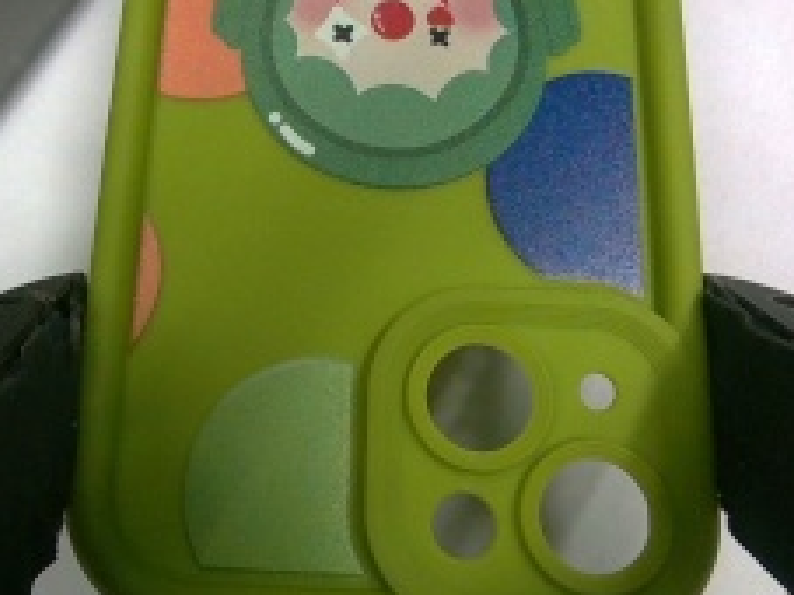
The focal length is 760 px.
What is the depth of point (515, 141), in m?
0.09
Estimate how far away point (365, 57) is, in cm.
9.4
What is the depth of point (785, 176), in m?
0.13
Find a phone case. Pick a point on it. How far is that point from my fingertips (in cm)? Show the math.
Where the fingertips would meet: pixel (379, 344), depth ≈ 11.4 cm
Phone case: pixel (393, 390), depth ≈ 8.4 cm
Forward = object depth - fingertip depth = 8.4 - 11.4 = -3.0 cm
Right of the fingertips ≈ -0.1 cm
Down from the fingertips ≈ 0.3 cm
Straight-line distance = √(forward² + right² + down²) = √((-3.0)² + (-0.1)² + 0.3²) = 3.0 cm
